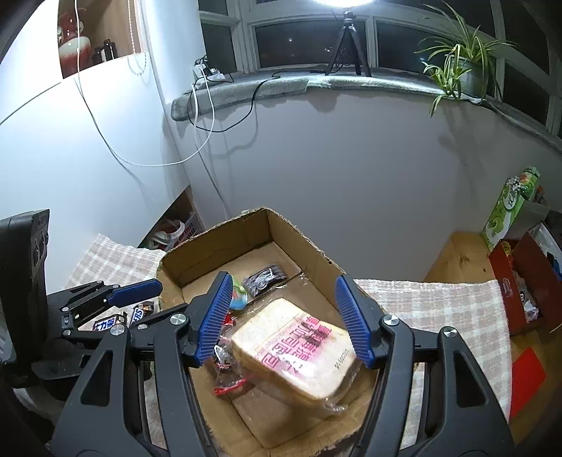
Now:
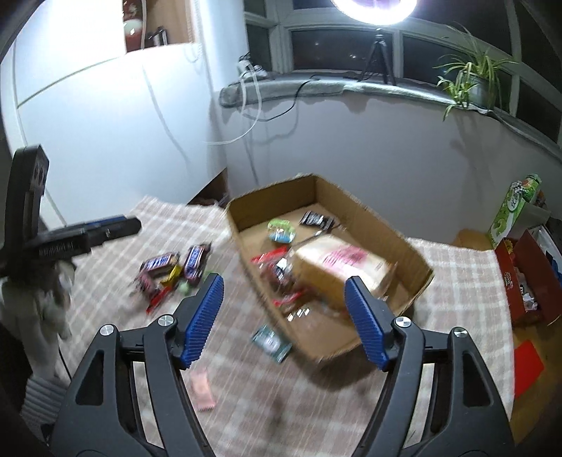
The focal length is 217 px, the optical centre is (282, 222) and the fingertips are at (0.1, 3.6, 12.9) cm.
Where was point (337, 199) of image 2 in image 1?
[294, 243]
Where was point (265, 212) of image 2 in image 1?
[211, 259]
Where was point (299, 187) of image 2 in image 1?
[248, 225]
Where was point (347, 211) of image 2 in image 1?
[307, 259]
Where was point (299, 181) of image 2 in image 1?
[247, 219]
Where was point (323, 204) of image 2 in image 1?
[280, 244]
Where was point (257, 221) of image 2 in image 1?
[202, 272]
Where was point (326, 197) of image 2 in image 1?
[281, 238]
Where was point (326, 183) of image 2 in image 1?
[280, 220]
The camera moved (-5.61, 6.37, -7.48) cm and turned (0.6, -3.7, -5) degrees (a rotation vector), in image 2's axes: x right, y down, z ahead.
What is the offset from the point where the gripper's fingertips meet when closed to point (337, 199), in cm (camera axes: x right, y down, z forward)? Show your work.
Same point in image 1: (294, 243)
Lens distortion: small
Without the rotation = (294, 243) rotated by (-0.6, 3.7, 5) degrees = (306, 247)
Disparity in y = 247 - 199 = 48 px
Pixels from centre = 247 - 222 = 25 px
Depth = (focal length · move down - pixels from centre · move ahead) / disparity = (217 · 6.37 - 25 · (-7.48)) / 48 = (1382.29 - (-187)) / 48 = 1569.29 / 48 = 32.7 cm
Right of the camera = (x - centre x) · depth / focal length = (337 - 282) · 32.7 / 217 = 8.3 cm
Down from the camera = (y - centre y) · depth / focal length = (199 - 222) · 32.7 / 217 = -3.5 cm
Offset = (right, down, depth) - fingertips = (8.3, -3.5, 32.7) - (0.1, 3.6, 12.9) = (8.2, -7.1, 19.8) cm
Between the fingers? no
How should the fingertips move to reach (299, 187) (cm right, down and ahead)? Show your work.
Same point in image 1: (248, 225)
Lens distortion: small
Without the rotation = (248, 225) rotated by (-0.6, 3.7, 5) degrees = (262, 225)
Disparity in y = 225 - 187 = 38 px
Pixels from centre = 225 - 222 = 3 px
Depth = (focal length · move down - pixels from centre · move ahead) / disparity = (217 · 6.37 - 3 · (-7.48)) / 38 = (1382.29 - (-22.44)) / 38 = 1404.73 / 38 = 37.0 cm
Right of the camera = (x - centre x) · depth / focal length = (299 - 282) · 37.0 / 217 = 2.9 cm
Down from the camera = (y - centre y) · depth / focal length = (187 - 222) · 37.0 / 217 = -6.0 cm
Offset = (right, down, depth) - fingertips = (2.9, -6.0, 37.0) - (0.1, 3.6, 12.9) = (2.8, -9.6, 24.1) cm
Between the fingers? no
